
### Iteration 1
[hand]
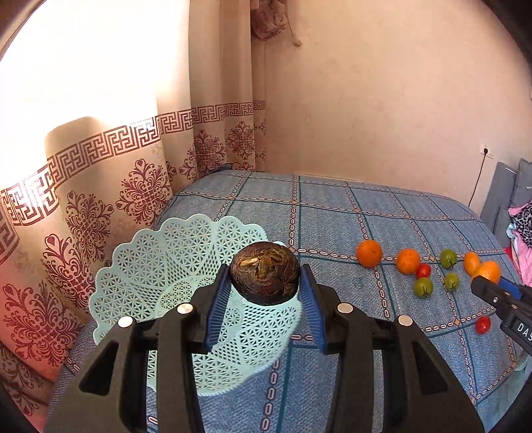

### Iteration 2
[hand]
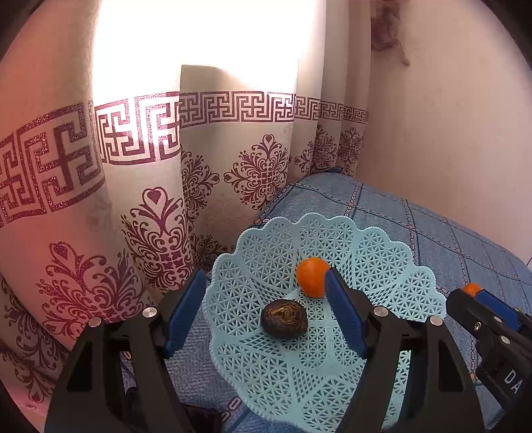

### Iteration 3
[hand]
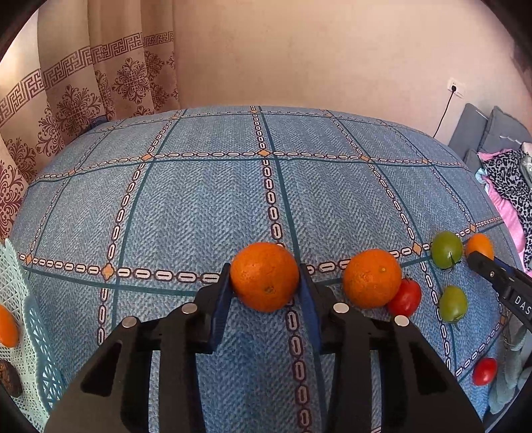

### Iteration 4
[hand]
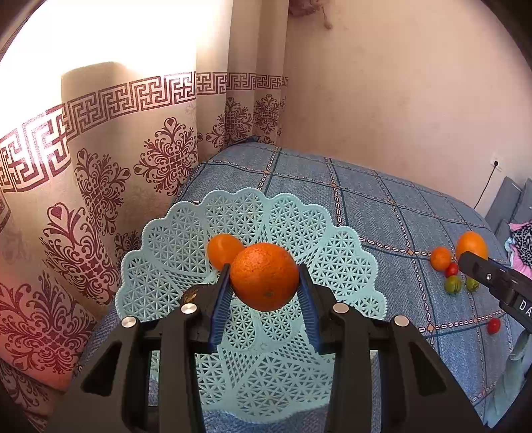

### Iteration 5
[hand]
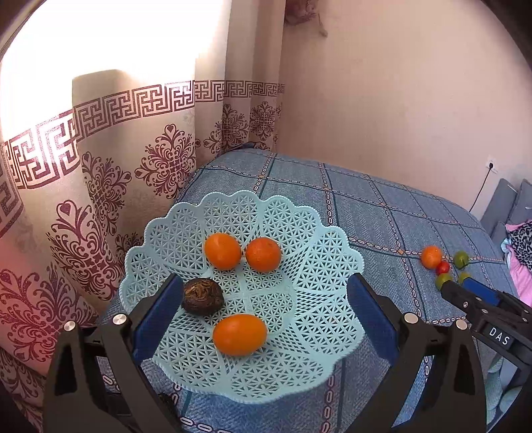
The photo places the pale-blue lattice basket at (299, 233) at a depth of 237 millimeters.
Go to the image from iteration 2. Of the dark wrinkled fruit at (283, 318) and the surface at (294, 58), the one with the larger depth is the surface at (294, 58).
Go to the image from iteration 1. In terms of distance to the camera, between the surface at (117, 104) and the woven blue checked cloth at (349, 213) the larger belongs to the woven blue checked cloth at (349, 213).
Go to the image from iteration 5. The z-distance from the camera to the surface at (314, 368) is 112 millimeters.
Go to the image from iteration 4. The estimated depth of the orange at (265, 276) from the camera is 95 millimeters.
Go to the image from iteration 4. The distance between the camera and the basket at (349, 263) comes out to 184 millimeters.
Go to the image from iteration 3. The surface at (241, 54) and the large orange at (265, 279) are 910 millimeters apart.
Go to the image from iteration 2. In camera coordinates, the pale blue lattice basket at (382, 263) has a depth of 203 millimeters.
